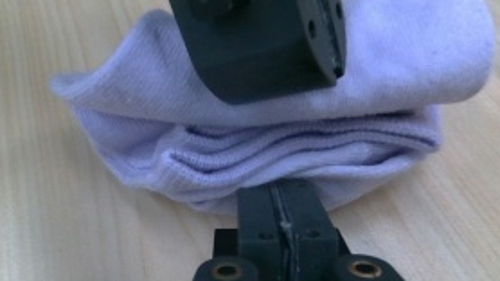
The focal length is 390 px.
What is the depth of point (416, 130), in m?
0.09
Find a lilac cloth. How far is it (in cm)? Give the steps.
Location: (186, 145)
Edges: (85, 128), (484, 80)
Size in the image = √((484 − 85)² + (128 − 80)²) = 402 px
Real size ≈ 9.5 cm
Depth = focal length × real size ÷ size in the image = 390 × 9.5 ÷ 402 = 9.2 cm
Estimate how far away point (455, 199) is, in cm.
11.5
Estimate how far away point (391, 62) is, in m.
0.08
